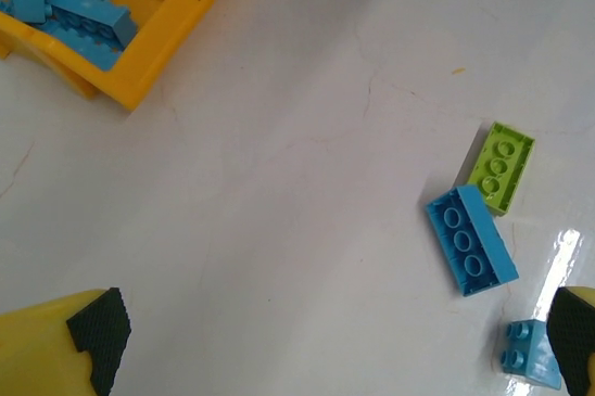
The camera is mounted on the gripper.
If only the right half of the picture were blacked out, would the orange-yellow plastic bin at pixel (142, 54) be mostly blacked out too?
No.

If the right side of the image is trimmed away right up to the gripper, is the small square light blue brick at pixel (526, 356) removed?
Yes.

Sideways bump of the small square light blue brick at pixel (526, 356) with the gripper: trailing edge is left or right, camera view?
Left.

If this photo were cut into a left photo and a right photo, which one, left or right, would the orange-yellow plastic bin at pixel (142, 54) mostly fit into?
Left.

